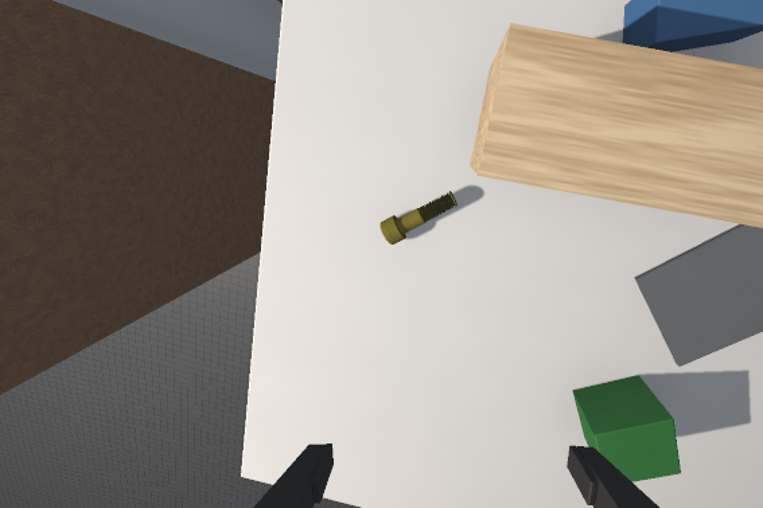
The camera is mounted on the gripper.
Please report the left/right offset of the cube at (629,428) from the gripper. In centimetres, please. 13.8 centimetres right
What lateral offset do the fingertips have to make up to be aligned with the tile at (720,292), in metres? 0.210 metres right
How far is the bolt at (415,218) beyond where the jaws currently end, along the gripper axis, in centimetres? 15.0 centimetres
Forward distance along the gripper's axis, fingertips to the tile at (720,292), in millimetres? 151 millimetres
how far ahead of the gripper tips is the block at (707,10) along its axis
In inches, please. 3.9 inches
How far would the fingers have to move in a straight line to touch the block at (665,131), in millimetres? 159 millimetres
